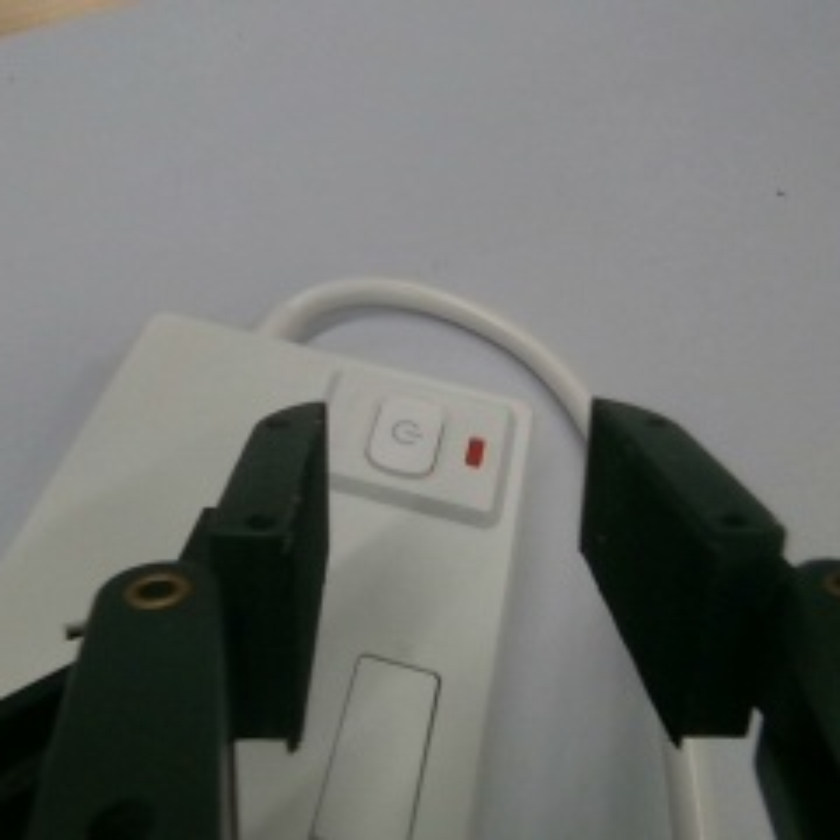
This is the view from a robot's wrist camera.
Question: Please compare the white power strip and the power button and say which is nearer to the camera.
(A) the white power strip
(B) the power button
Answer: A

